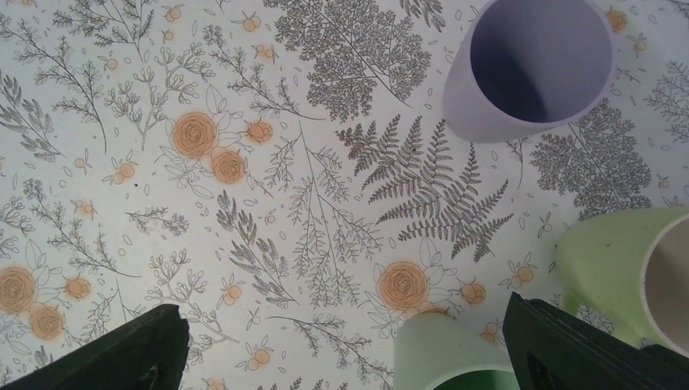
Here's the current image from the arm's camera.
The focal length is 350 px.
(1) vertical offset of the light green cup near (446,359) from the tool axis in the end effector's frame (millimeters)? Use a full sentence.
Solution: The up/down offset of the light green cup near (446,359) from the tool axis, in the gripper's frame, is 75mm down.
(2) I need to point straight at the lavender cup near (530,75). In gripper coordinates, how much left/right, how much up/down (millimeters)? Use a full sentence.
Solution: Aligning the claw with the lavender cup near (530,75) in the gripper's frame takes 124mm to the right and 45mm up.
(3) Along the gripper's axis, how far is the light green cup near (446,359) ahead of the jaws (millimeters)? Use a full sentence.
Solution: The along-axis distance from the fingertips to the light green cup near (446,359) works out to 51mm.
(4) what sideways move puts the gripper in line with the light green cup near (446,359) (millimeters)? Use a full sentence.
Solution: The horizontal offset in the image from the tool tip to the light green cup near (446,359) is 47mm to the right.
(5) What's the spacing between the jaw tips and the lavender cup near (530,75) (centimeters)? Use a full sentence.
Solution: The distance separating the lavender cup near (530,75) from the fingertips is 23.2cm.
